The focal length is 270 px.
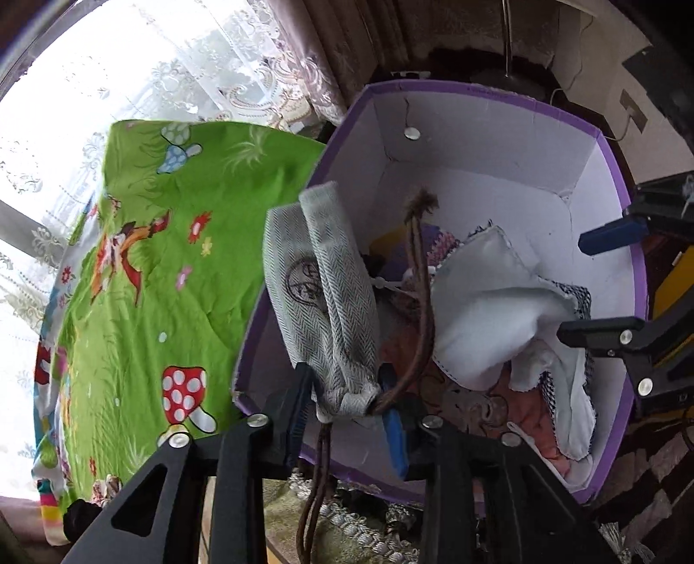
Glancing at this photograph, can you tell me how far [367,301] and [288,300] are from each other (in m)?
0.036

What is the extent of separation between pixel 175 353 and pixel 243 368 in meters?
0.082

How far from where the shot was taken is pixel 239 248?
0.193m

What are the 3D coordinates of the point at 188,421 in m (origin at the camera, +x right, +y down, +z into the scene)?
(-0.116, 0.091, 0.163)

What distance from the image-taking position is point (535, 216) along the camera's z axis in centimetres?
22.9

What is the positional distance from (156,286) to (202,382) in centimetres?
12.4

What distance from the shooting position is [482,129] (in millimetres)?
208

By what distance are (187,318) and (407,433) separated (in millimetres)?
191

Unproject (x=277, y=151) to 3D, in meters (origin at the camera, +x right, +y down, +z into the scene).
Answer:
(-0.057, -0.132, 0.207)

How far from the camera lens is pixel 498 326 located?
0.121m

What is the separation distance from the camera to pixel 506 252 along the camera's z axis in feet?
0.377

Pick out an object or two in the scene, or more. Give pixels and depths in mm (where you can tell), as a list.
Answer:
- purple box [609,160]
- grey drawstring pouch [321,286]: 123 mm

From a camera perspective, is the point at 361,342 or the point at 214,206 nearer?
the point at 361,342

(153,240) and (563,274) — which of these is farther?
(153,240)

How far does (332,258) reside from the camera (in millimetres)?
119

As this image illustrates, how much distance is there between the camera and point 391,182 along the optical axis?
11.59 inches

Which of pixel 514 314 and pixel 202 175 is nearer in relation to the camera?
pixel 514 314

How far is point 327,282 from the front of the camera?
0.114 meters
